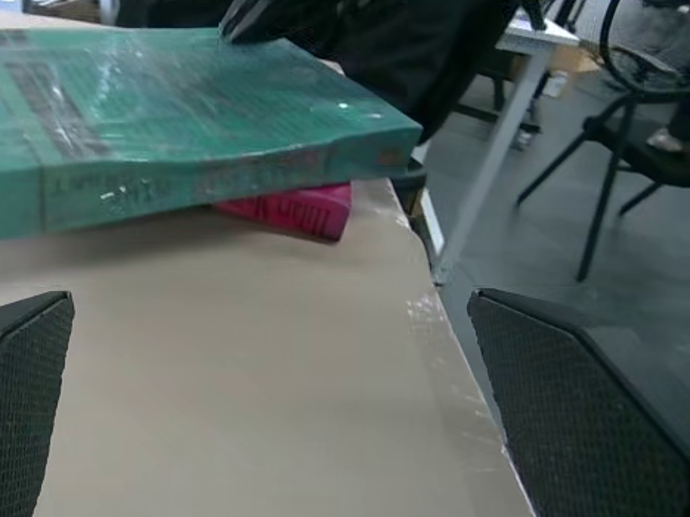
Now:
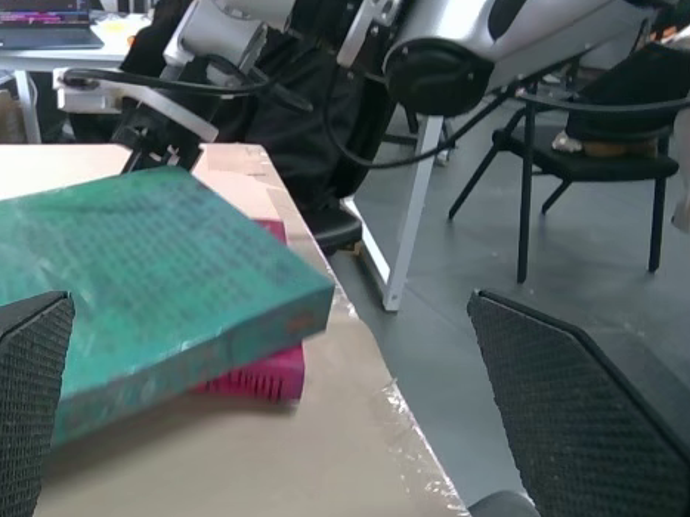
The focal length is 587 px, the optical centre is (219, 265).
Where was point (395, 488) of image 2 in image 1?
[416, 376]
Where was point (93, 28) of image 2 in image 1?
out of view
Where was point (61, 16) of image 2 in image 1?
out of view
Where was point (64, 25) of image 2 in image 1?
out of view
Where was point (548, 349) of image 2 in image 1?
on the gripper
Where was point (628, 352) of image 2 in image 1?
on the gripper
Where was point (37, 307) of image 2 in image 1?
on the gripper
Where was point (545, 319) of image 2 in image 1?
on the gripper
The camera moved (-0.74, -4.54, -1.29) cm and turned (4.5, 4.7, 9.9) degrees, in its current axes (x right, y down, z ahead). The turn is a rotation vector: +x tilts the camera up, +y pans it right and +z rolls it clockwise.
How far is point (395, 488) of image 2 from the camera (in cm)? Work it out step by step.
Same point in image 1: (416, 376)
Lens distortion: small
Corrected for the turn = (416, 376) rotated by (-4.5, -4.7, -9.9) degrees = (386, 390)
Parallax in y = 390 - 488 = -98 px
Pixels from centre = 390 - 265 = 125 px
Depth = (focal length · move down - pixels from centre · move ahead) / parallax = (587 · (-4.54) - 125 · (-1.29)) / (-98) = (-2664.98 - (-161.25)) / (-98) = -2503.73 / (-98) = 25.5 cm
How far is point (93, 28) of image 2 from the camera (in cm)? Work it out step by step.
Same point in image 1: out of view, so can't triangulate
Depth ≈ 141.6 cm
